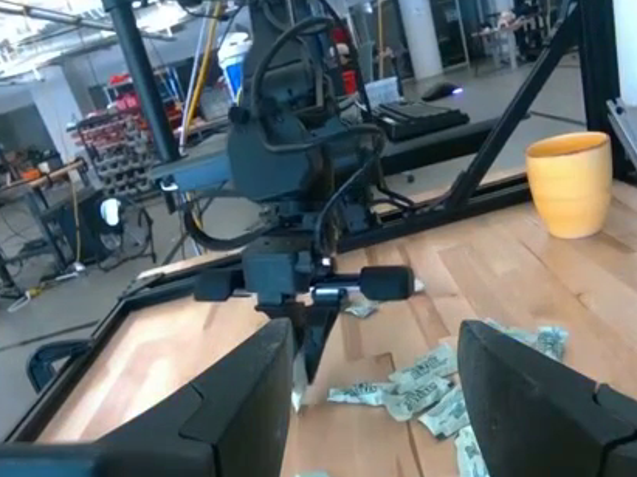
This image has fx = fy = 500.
distance from camera to the point at 6,19?
a) 3.80 m b) 37.74 m c) 17.55 m d) 8.16 m
-> a)
How much distance separates the camera from the point at 99,58?
a) 2.69 m b) 4.07 m
-> b)
Would you say the point at 518,41 or the point at 400,470 is farther from the camera?
a) the point at 518,41 b) the point at 400,470
-> a)
Is the point at 504,2 farther from the camera than the point at 616,183?
a) Yes b) No
-> a)
In this picture, how far from the camera is the point at 431,51?
a) 3.99 m b) 8.57 m
-> a)
